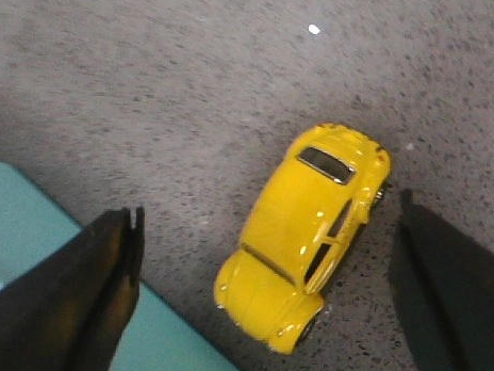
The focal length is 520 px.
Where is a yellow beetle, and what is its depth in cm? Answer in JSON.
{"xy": [319, 195], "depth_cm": 22.0}
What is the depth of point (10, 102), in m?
0.358
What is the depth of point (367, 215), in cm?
23.6
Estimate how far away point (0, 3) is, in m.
0.385
